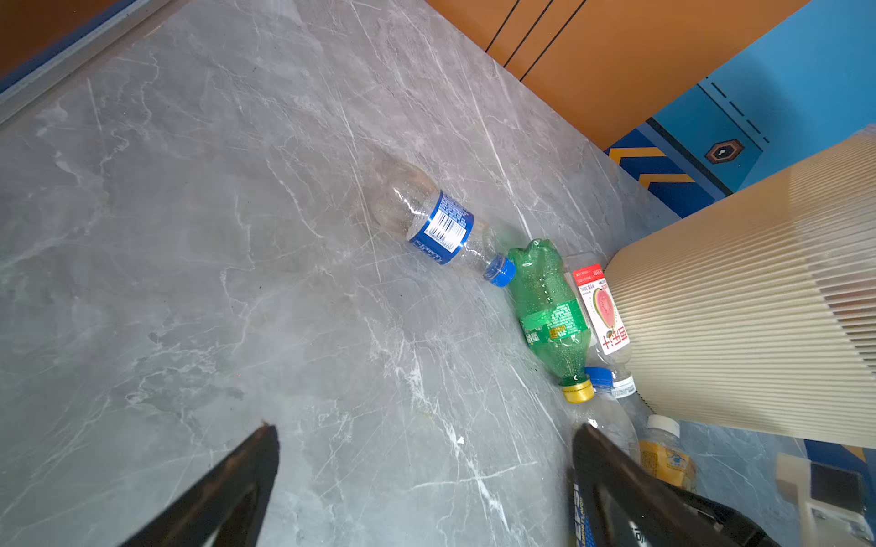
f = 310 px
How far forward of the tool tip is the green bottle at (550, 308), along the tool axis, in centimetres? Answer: The green bottle at (550, 308): 19.7 cm.
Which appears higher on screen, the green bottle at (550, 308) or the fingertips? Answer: The green bottle at (550, 308) is higher in the photo.
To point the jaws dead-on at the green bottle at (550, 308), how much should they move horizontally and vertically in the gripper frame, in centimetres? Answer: The gripper should go 12.7 cm to the right and 8.5 cm down.
